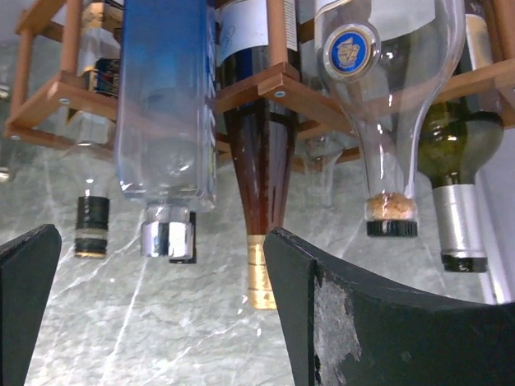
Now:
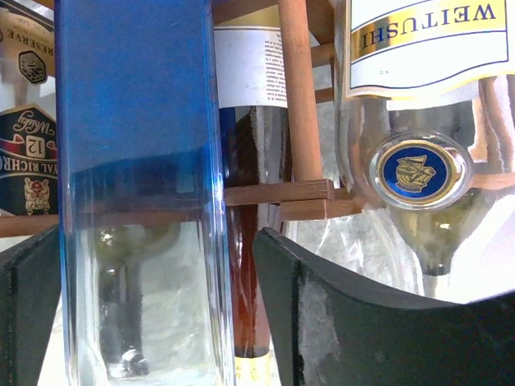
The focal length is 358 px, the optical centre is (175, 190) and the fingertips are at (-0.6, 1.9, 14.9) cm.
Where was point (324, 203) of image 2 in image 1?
[280, 74]
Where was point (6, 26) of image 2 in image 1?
[108, 13]
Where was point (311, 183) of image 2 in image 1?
[274, 67]
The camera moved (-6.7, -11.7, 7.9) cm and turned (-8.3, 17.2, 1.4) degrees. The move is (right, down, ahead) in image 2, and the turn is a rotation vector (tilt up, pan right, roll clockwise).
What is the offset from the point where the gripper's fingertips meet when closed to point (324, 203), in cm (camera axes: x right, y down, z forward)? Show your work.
Same point in image 1: (280, 74)
Lens distortion: small
Corrected for the turn = (280, 74) rotated by (8.3, -17.2, -1.4) degrees = (169, 18)
Shift in y = 18 - 203 = -185 px
Pixels from centre = 18 - 190 = -172 px
Depth = (focal length * move down - pixels from centre * move ahead) / shift = (358 * (-11.7) - (-172) * 7.9) / (-185) = (-4188.6 - (-1358.8)) / (-185) = -2829.8 / (-185) = 15.3 cm
Right of the camera = (x - centre x) * depth / focal length = (324 - 175) * 15.3 / 358 = 6.4 cm
Down from the camera = (y - centre y) * depth / focal length = (203 - 190) * 15.3 / 358 = 0.6 cm
From the fingertips = (right, down, depth) - fingertips = (6.4, 0.6, 15.3) - (-0.6, 1.9, 14.9) = (7.0, -1.3, 0.4) cm
If I closed now, would that point be between the fingertips? no
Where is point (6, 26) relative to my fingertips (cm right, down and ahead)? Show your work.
Same point in image 1: (108, 13)
Lens distortion: small
Corrected for the turn = (108, 13) rotated by (8.3, -17.2, -1.4) degrees = (-33, -81)
Shift in y = -81 - 26 = -107 px
Pixels from centre = -81 - 190 = -271 px
Depth = (focal length * move down - pixels from centre * move ahead) / shift = (358 * (-11.7) - (-271) * 7.9) / (-107) = (-4188.6 - (-2140.9)) / (-107) = -2047.7 / (-107) = 19.1 cm
Right of the camera: about -9.2 cm
Down from the camera: about -8.9 cm
From the fingertips = (right, down, depth) - fingertips = (-9.2, -8.9, 19.1) - (-0.6, 1.9, 14.9) = (-8.6, -10.8, 4.2) cm
If I closed now, would that point be between the fingertips? no
